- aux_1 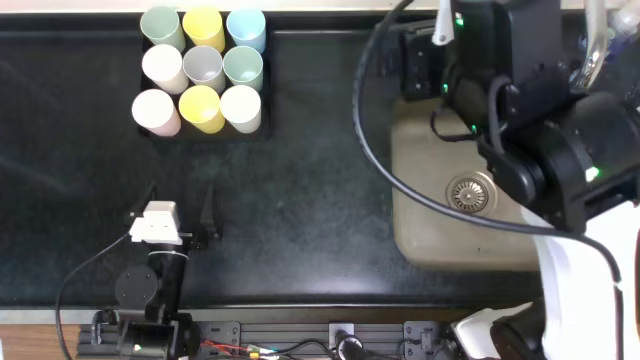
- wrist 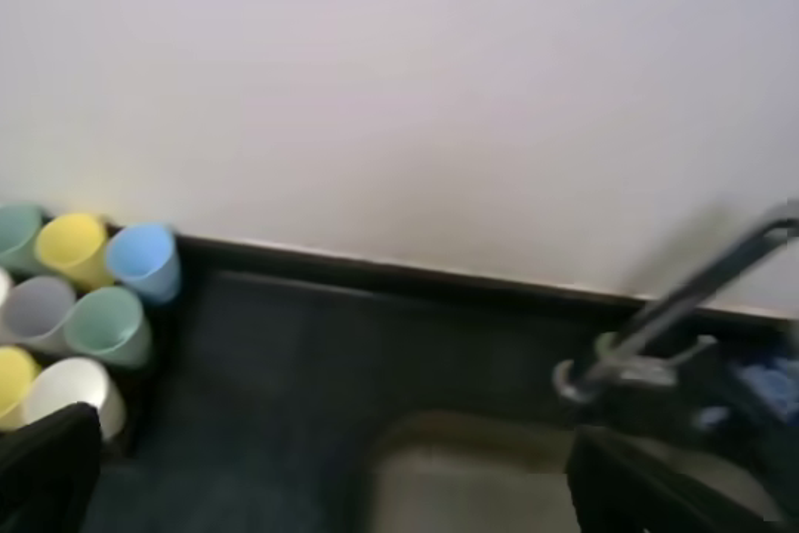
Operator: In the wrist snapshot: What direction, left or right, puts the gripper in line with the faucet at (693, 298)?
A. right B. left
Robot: A
